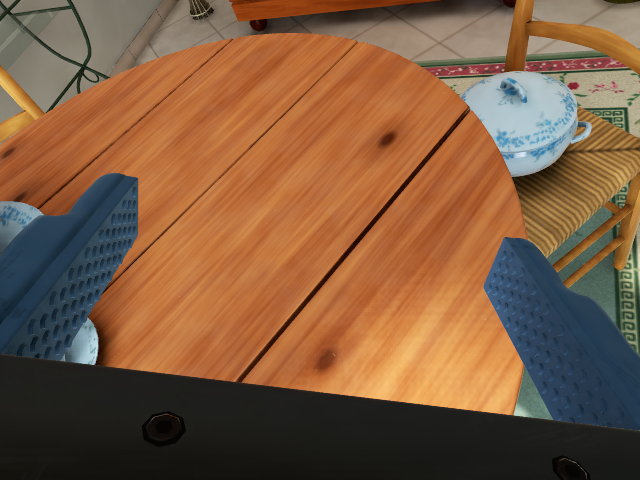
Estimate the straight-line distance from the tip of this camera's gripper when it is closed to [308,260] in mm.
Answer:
472

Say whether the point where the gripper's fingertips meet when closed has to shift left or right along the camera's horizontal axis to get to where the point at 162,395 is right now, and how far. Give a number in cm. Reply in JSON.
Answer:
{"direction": "left", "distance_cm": 2.0}

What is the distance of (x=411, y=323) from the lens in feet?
1.765

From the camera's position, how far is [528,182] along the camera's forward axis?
95.2 cm

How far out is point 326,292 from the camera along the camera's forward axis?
59.0cm

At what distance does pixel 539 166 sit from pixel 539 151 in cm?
4.0

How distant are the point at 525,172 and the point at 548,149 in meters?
0.058

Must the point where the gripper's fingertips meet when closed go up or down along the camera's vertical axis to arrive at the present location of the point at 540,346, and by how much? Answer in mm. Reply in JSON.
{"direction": "down", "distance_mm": 28}

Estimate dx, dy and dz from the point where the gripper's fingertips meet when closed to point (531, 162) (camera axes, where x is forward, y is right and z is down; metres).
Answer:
(0.715, 0.371, -0.135)

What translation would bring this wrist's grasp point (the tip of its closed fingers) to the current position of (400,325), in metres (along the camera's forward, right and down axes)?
(0.387, 0.087, 0.095)

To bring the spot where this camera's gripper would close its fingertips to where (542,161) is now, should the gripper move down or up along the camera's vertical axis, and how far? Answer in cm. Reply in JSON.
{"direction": "up", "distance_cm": 13.7}

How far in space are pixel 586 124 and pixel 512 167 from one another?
5.94 inches

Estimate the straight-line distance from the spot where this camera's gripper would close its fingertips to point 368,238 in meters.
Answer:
0.469

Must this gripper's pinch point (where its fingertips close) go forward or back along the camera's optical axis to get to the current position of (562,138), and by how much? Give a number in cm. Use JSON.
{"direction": "forward", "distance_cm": 70.4}

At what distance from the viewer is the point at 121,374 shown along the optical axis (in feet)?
0.204

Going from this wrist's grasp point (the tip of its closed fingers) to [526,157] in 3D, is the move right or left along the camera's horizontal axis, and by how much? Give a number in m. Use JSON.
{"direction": "right", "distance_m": 0.360}

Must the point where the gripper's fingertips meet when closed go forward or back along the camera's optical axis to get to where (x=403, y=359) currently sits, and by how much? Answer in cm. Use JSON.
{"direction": "forward", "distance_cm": 36.5}

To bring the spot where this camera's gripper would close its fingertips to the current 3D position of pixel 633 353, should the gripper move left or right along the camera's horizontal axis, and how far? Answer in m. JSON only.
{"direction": "right", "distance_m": 0.069}

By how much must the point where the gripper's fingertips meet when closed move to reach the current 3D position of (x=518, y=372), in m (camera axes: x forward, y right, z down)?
(0.326, 0.192, 0.130)

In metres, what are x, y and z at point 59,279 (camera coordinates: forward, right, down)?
(0.097, -0.051, 0.008)
